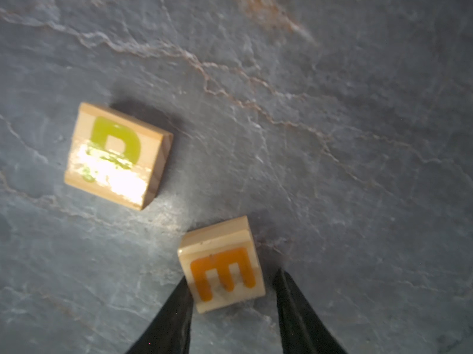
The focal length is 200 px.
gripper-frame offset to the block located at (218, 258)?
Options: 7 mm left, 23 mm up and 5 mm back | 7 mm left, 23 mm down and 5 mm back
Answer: 7 mm left, 23 mm up and 5 mm back
